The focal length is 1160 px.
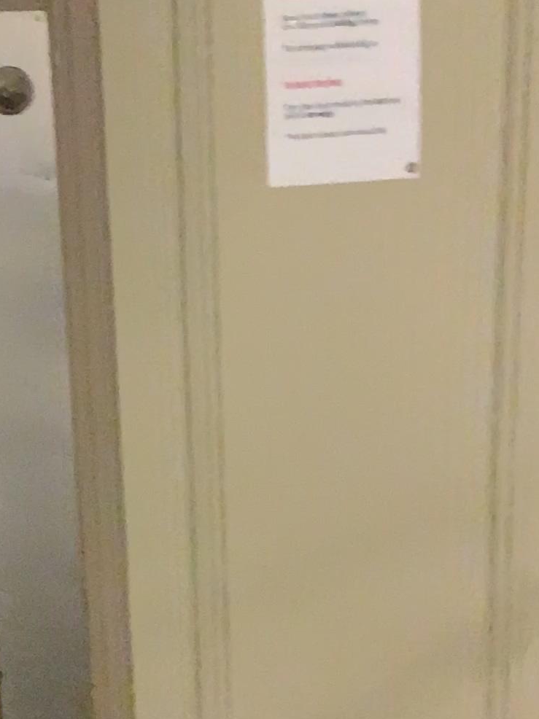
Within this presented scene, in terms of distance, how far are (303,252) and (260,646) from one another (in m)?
0.60

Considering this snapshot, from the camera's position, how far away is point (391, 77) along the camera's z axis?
62.7 inches

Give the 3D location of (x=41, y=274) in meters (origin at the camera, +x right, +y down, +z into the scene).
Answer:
(-0.31, -0.12, 1.58)

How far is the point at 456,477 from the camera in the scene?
5.70ft

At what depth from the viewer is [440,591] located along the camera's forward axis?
5.83 ft

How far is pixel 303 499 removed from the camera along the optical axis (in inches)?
67.7

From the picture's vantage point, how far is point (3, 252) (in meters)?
1.58

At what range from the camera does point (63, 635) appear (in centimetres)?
171

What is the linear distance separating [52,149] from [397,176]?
0.47m

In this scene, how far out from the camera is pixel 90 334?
1.62 m

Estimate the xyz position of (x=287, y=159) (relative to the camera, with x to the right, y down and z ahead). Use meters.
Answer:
(0.02, -0.27, 1.60)

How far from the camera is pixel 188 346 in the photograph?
1.64 meters

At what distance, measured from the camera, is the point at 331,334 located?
5.46 ft

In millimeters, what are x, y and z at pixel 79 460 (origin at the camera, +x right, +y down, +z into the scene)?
(-272, 145, 1652)
